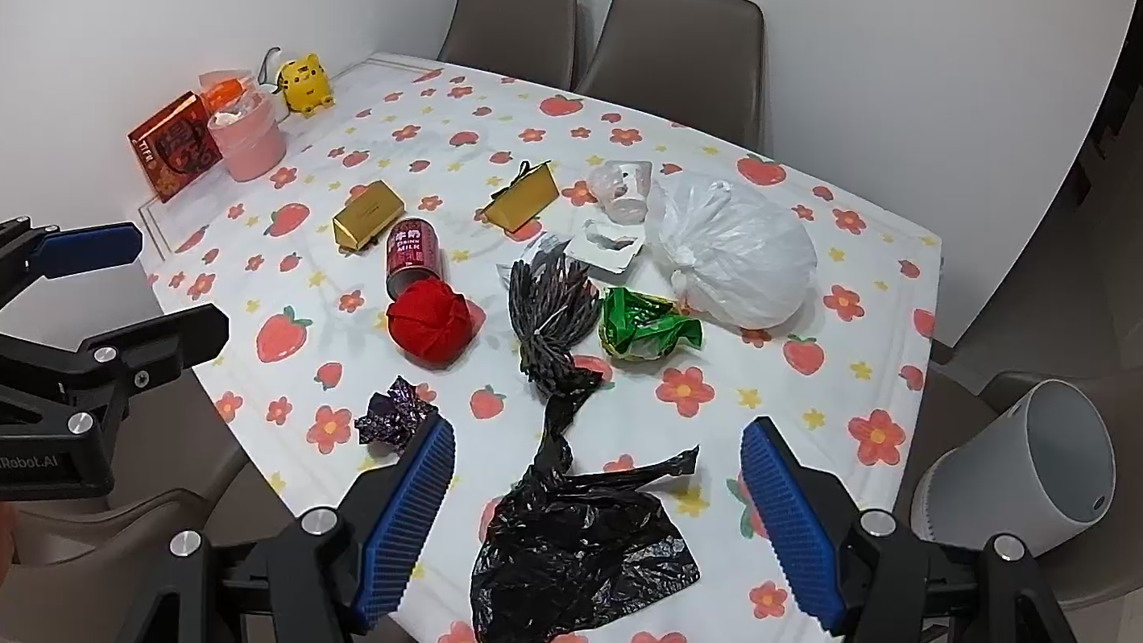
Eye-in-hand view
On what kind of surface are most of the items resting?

A table with a patterned white cloth.

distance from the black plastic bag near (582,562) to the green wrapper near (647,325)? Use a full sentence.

The 3D distance between the black plastic bag near (582,562) and the green wrapper near (647,325) comes to 217 mm.

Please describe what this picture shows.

Black robotic grippers with blue pads are positioned around a table strewn with crumpled wrappers, plastic bags, a drink can and other small items.

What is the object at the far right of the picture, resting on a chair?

It is a grey, open-topped bin.

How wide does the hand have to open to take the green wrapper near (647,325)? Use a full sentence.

To grasp the green wrapper near (647,325), the gripper must open about 66 mm.

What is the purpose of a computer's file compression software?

It reduces the size of files so that they take up less storage space and can be transferred more quickly.

